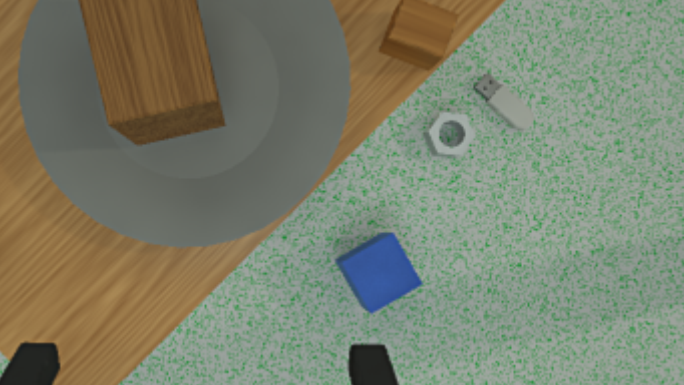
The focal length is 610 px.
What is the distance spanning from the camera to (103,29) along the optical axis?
0.994ft

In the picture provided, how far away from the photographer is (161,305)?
0.379 m

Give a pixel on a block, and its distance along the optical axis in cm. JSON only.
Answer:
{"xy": [149, 45], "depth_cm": 30.6}

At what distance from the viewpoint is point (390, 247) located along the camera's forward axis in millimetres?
366

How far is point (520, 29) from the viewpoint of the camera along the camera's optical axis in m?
0.423

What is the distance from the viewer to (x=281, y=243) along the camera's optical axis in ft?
1.288

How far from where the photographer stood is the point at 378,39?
40.9cm

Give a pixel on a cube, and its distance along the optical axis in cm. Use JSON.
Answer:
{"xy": [378, 271], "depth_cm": 36.4}

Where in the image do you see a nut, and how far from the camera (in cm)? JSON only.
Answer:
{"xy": [462, 135], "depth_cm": 40.4}

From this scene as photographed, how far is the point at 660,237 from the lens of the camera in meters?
0.427

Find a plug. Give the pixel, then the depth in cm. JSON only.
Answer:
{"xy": [504, 103], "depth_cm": 41.0}

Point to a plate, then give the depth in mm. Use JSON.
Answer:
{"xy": [257, 79], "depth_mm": 393}

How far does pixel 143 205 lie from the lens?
1.212 ft

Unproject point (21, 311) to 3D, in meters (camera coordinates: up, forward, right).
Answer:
(-0.076, 0.366, -0.206)
